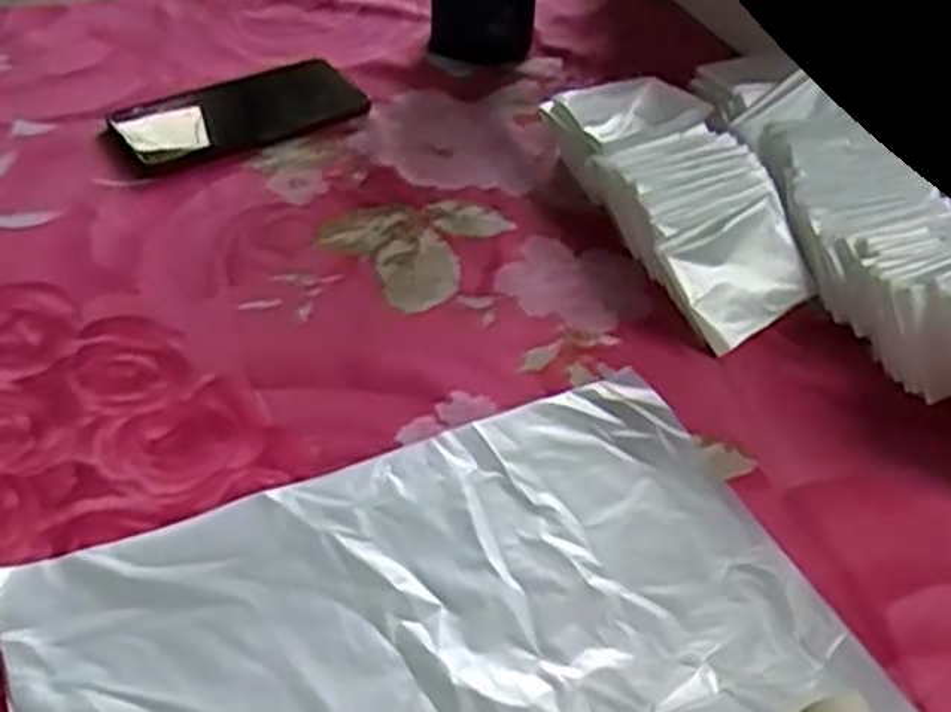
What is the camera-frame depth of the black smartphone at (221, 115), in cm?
65.1
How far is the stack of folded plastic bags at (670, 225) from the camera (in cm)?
57.2
